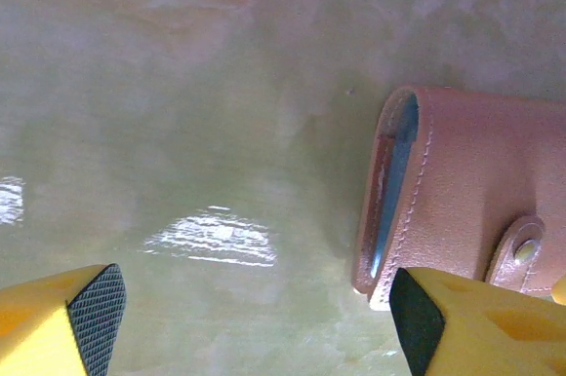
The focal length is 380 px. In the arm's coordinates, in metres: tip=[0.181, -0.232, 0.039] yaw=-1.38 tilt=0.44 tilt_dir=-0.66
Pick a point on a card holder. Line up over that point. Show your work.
Card holder: pixel (464, 198)
Where the gripper would land: (229, 218)
Error right in the image ≈ 0.070 m
Error up in the image ≈ 0.007 m
Image right, in the arm's axes = (cos(yaw), sin(yaw)) = (cos(-1.38), sin(-1.38)) = (0.190, -0.982)
Image up, in the arm's axes = (-sin(yaw), cos(yaw)) = (0.982, 0.190)
Move = error right * image right + error up * image up = 0.070 * (0.190, -0.982) + 0.007 * (0.982, 0.190) = (0.020, -0.067) m
Goal = tip + move = (0.181, -0.232) + (0.020, -0.067) = (0.201, -0.299) m
Length of the move = sqrt(0.020^2 + (-0.067)^2) = 0.070 m
Lined up to begin with (within 0.02 m)? 0.070 >= 0.02, so no
